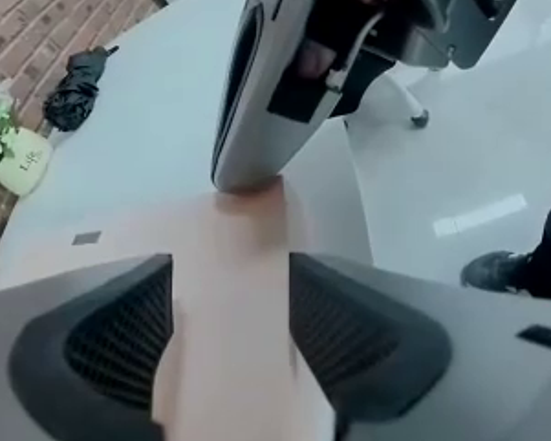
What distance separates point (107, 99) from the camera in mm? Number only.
420
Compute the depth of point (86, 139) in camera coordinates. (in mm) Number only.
390
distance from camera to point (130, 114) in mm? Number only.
367
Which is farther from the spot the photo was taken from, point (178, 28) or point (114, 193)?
point (178, 28)
